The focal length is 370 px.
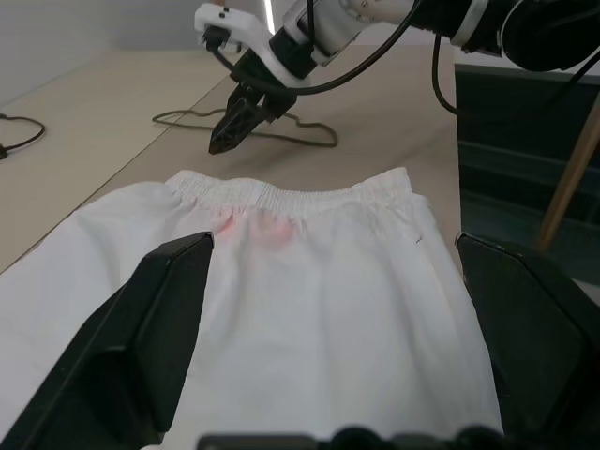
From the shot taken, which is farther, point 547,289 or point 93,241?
point 93,241

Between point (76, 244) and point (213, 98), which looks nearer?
point (76, 244)

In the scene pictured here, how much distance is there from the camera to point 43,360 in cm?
24.4

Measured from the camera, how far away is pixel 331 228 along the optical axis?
0.968 ft

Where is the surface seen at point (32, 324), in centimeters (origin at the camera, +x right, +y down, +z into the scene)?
(-19.4, 7.2, 26.5)

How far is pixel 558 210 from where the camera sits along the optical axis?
31.68 inches

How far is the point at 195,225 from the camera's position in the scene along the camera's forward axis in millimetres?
323

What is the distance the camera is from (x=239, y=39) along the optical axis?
13.00 inches

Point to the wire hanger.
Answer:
(290, 141)

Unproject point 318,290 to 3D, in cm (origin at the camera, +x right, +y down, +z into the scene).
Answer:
(1.3, 4.4, 25.5)

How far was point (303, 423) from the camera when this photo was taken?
0.626 ft

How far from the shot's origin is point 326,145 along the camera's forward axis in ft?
1.40

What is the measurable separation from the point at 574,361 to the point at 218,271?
0.785 feet

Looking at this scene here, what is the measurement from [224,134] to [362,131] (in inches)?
6.54

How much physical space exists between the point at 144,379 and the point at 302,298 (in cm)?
19.3

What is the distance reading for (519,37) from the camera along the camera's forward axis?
273 millimetres

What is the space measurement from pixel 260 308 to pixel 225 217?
10.8 centimetres

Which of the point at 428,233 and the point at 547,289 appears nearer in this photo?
the point at 547,289
